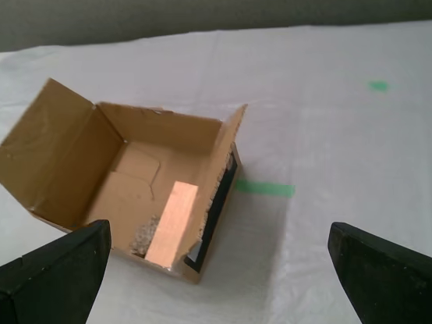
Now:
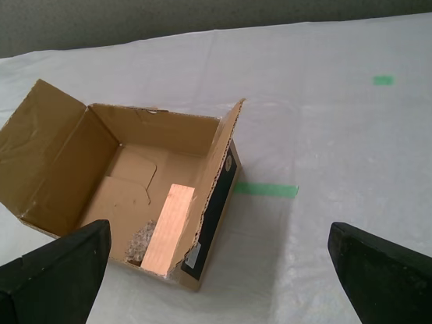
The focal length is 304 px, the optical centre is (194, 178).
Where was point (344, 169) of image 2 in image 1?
[339, 170]
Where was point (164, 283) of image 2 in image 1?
[166, 275]
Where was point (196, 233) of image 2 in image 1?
[200, 229]
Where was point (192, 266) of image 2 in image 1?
[194, 260]
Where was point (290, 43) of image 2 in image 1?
[291, 46]
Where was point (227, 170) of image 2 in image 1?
[228, 169]
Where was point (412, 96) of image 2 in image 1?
[406, 102]
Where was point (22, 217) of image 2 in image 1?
[32, 210]
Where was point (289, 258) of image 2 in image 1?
[285, 253]
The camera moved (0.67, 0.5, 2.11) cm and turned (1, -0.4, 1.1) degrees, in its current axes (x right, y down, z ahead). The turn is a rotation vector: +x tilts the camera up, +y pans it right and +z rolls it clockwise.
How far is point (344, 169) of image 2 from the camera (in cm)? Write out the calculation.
Same point in image 1: (339, 170)
Lens distortion: small
Without the rotation = (339, 170) rotated by (-1, 0.4, -1.1) degrees = (341, 172)
Shift in x = 341 - 344 = -3 px, too small to triangulate
Estimated depth ~ 42.0 cm
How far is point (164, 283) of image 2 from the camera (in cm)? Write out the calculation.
Same point in image 1: (166, 275)
Lens distortion: small
Without the rotation = (166, 275) rotated by (-1, 0.4, -1.1) degrees = (170, 281)
Shift in x = 170 - 164 = 6 px, too small to triangulate
Estimated depth ~ 40.6 cm
